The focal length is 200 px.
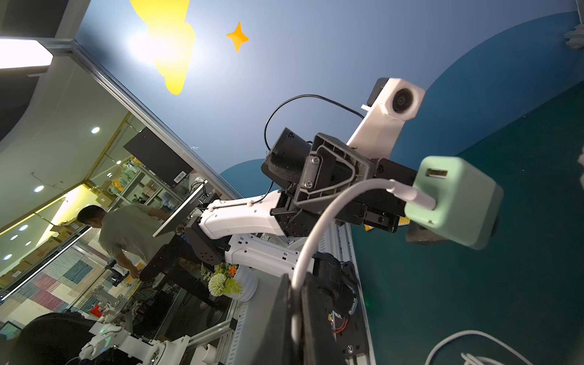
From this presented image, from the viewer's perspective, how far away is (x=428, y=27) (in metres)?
0.487

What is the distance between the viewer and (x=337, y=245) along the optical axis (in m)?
0.659

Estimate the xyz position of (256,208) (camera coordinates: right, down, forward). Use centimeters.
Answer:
(-6.6, 6.4, 37.7)

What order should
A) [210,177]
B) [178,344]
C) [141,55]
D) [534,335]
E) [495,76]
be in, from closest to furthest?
[534,335] < [495,76] < [141,55] < [210,177] < [178,344]

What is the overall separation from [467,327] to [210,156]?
762 millimetres

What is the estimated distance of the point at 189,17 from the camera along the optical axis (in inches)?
20.98

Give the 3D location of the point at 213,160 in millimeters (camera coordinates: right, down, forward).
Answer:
(-285, -36, 740)

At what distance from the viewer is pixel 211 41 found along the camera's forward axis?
554mm

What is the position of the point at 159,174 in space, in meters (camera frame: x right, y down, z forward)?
(-0.531, 0.014, 0.817)

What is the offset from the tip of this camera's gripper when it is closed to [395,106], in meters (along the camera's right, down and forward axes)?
(0.093, -0.107, 0.100)

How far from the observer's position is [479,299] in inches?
13.83

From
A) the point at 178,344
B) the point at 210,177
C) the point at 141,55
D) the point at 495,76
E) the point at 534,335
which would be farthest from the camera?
the point at 178,344

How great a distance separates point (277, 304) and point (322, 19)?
1.941 ft

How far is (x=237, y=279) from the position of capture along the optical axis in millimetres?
741

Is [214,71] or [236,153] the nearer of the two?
[214,71]

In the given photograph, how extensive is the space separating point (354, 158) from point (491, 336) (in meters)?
0.385

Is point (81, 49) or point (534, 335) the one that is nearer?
point (534, 335)

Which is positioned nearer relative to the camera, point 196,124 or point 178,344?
point 196,124

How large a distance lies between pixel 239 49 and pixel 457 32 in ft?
1.775

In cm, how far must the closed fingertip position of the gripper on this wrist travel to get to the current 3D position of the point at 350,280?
48.6

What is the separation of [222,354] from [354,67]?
938 millimetres

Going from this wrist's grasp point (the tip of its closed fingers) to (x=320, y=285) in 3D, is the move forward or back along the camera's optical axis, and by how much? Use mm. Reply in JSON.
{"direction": "forward", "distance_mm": 342}

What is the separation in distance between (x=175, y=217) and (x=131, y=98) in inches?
18.54

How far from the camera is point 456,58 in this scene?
505 millimetres

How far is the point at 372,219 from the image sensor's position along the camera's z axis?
21.5 cm

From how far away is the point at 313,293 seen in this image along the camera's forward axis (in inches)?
3.31

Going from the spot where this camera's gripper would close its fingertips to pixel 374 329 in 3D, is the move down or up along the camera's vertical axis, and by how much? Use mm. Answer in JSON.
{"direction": "down", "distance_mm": 260}
